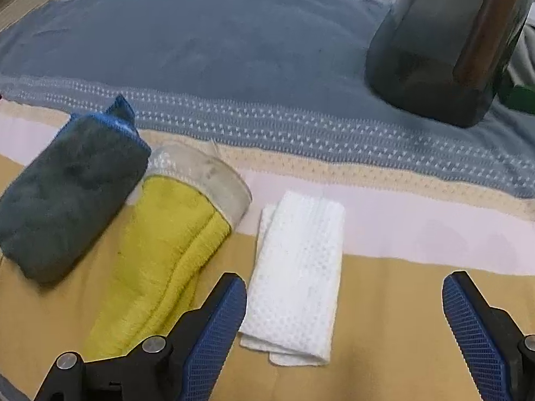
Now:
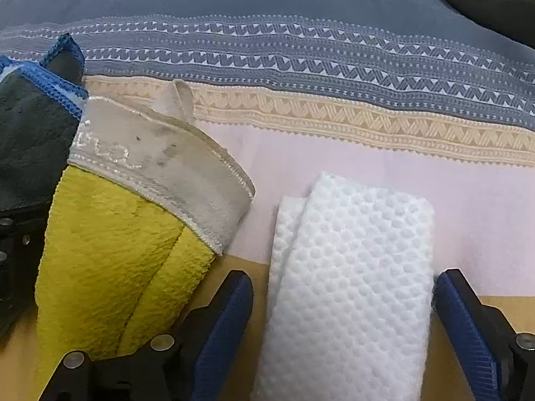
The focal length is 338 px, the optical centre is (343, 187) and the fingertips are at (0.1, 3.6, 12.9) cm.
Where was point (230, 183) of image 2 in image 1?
[240, 191]
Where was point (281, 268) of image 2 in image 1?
[263, 238]
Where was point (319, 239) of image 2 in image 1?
[283, 223]
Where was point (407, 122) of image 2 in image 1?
[337, 168]
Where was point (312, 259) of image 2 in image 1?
[279, 233]
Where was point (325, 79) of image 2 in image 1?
[292, 145]
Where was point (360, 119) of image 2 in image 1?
[311, 167]
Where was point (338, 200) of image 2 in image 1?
[294, 204]
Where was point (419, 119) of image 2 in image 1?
[344, 166]
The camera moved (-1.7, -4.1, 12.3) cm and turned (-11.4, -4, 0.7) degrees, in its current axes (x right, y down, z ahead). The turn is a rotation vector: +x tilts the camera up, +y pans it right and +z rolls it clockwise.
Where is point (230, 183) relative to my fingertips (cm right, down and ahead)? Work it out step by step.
In image 1: (240, 191)
Lens distortion: small
Corrected for the turn = (240, 191) rotated by (11.4, 4, -0.7) degrees = (263, 125)
Shift in y = 125 - 183 = -58 px
Pixels from centre = 125 - 187 = -62 px
Depth = (focal length × move down - pixels from centre × move ahead) / shift = (338 × (-4.1) - (-62) × 12.3) / (-58) = (-1385.8 - (-762.6)) / (-58) = -623.2 / (-58) = 10.7 cm
Right of the camera = (x - centre x) × depth / focal length = (230 - 343) × 10.7 / 338 = -3.6 cm
Down from the camera = (y - centre y) × depth / focal length = (183 - 187) × 10.7 / 338 = -0.1 cm
From the fingertips = (right, down, depth) - fingertips = (-3.6, -0.1, 10.7) - (0.1, 3.6, 12.9) = (-3.7, -3.7, -2.2) cm
Is that point where the fingertips would close? no
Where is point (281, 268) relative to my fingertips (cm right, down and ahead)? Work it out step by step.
In image 1: (263, 238)
Lens distortion: small
Corrected for the turn = (263, 238) rotated by (11.4, 4, -0.7) degrees = (289, 171)
Shift in y = 171 - 268 = -97 px
Pixels from centre = 171 - 187 = -16 px
Depth = (focal length × move down - pixels from centre × move ahead) / shift = (338 × (-4.1) - (-16) × 12.3) / (-97) = (-1385.8 - (-196.8)) / (-97) = -1189 / (-97) = 12.3 cm
Right of the camera ≈ -2.3 cm
Down from the camera ≈ 3.1 cm
From the fingertips = (right, down, depth) - fingertips = (-2.3, 3.1, 12.3) - (0.1, 3.6, 12.9) = (-2.4, -0.5, -0.6) cm
Is that point where the fingertips would close? maybe
